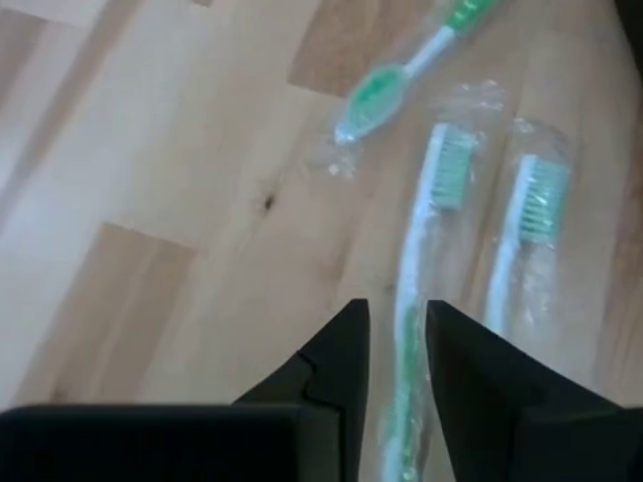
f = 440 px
The green-and-white toothbrush at pixel column 444, row 178 appears at a camera distance of 16cm.
In the tool frame, the up-or-down offset from the tool line to the green-and-white toothbrush at pixel column 444, row 178 is 2cm up.
The TCP must translate sideways to align with the green-and-white toothbrush at pixel column 444, row 178, by 2cm to the right.
